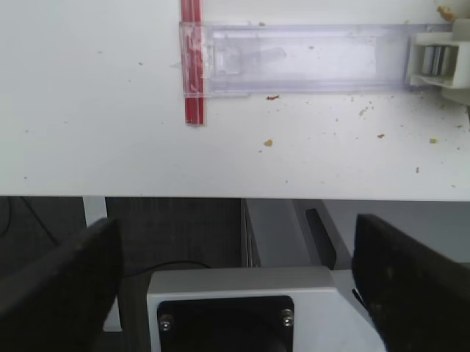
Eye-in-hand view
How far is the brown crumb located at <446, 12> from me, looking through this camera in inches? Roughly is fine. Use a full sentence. The distance from the camera to the brown crumb located at <446, 12> is 7 inches.
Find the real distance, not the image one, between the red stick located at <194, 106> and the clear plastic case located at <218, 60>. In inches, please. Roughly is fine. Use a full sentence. A straight line from the red stick located at <194, 106> to the clear plastic case located at <218, 60> would be 1 inch long.
